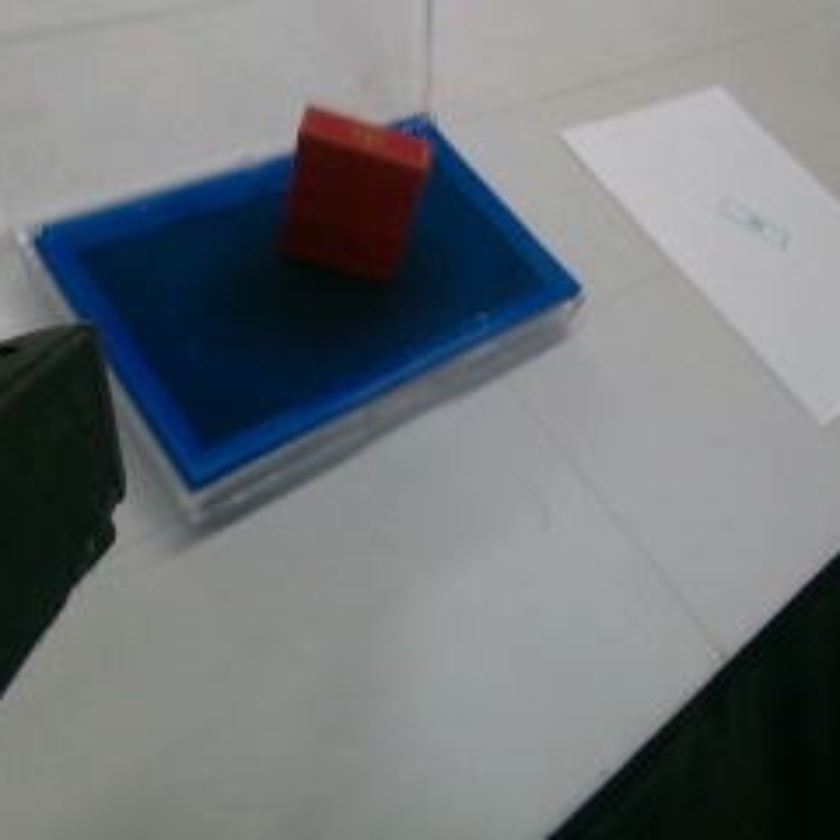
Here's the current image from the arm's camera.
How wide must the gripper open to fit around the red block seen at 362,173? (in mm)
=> Roughly 30 millimetres.
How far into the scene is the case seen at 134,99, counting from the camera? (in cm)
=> Estimated at 24.6 centimetres.
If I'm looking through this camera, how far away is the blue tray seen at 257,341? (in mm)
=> 195 millimetres from the camera.
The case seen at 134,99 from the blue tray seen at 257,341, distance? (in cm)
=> It's about 11.1 centimetres.
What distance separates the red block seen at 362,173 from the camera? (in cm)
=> Depth: 18.5 centimetres.
